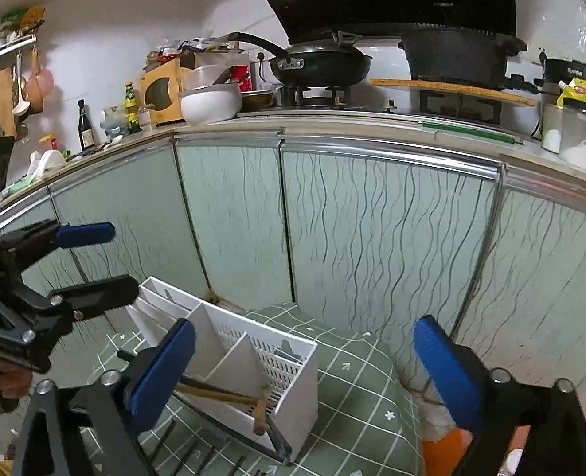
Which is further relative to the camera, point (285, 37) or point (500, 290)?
point (285, 37)

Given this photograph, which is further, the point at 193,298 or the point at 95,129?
the point at 95,129

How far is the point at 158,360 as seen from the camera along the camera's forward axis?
0.254 ft

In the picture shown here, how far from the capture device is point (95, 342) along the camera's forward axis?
2.296 ft

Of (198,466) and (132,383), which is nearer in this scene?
(132,383)

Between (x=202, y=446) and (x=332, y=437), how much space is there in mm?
182

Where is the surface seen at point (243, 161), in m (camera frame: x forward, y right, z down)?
(0.668, -0.127, -0.194)

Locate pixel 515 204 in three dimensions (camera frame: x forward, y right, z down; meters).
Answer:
(0.324, 0.353, -0.057)

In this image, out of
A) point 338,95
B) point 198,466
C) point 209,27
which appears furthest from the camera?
point 209,27

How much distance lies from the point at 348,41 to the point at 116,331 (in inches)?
46.33

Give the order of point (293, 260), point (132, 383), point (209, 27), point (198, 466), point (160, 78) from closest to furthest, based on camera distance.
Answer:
point (132, 383), point (198, 466), point (293, 260), point (160, 78), point (209, 27)

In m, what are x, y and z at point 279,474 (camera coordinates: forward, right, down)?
(0.247, -0.021, 0.298)

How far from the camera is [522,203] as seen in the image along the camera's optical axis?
31.5 cm

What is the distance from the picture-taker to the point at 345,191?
21.02 inches

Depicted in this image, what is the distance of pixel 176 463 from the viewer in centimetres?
25.1

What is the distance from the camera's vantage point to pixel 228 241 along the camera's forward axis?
866mm

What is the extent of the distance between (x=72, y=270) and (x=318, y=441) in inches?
30.90

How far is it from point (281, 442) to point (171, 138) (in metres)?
0.91

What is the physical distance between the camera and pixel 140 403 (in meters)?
0.06

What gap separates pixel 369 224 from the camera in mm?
534

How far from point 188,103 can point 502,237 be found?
827 mm

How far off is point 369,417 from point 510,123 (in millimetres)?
942

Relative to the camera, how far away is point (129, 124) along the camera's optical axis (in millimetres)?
1051
